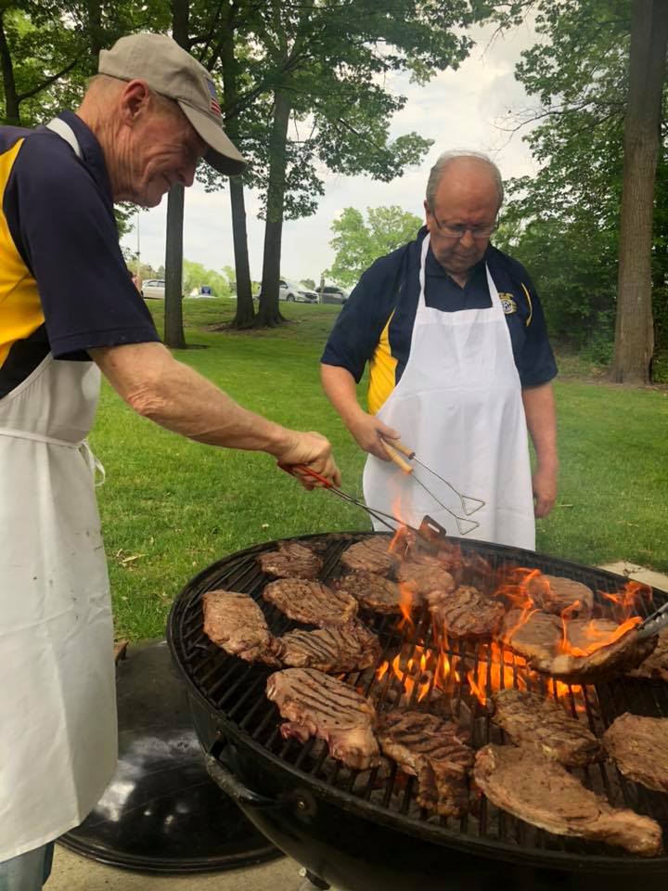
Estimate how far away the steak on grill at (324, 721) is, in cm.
159.1
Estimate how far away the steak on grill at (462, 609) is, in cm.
209.4
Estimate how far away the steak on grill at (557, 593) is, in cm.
223.2
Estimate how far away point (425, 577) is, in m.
2.334
